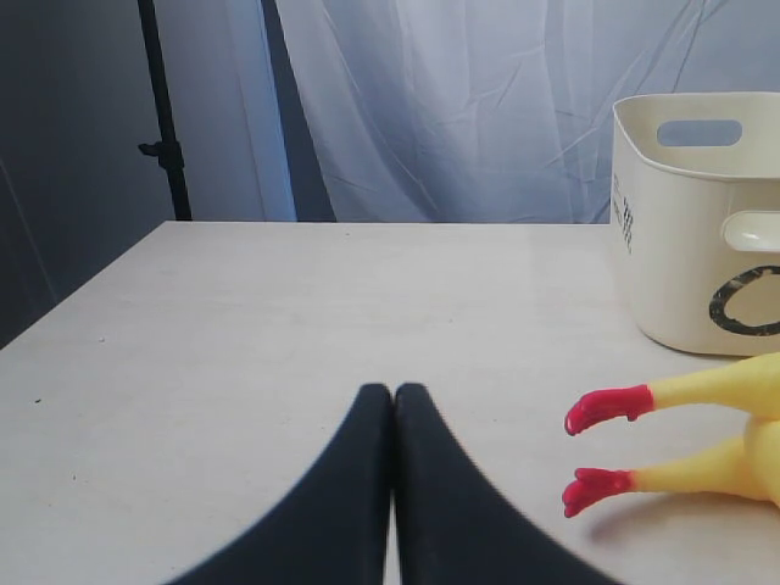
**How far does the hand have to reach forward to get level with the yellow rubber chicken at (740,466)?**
160 mm

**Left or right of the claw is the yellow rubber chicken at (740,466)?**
Right

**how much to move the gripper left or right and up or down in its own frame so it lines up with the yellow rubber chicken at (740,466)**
183 mm to the right, 138 mm down

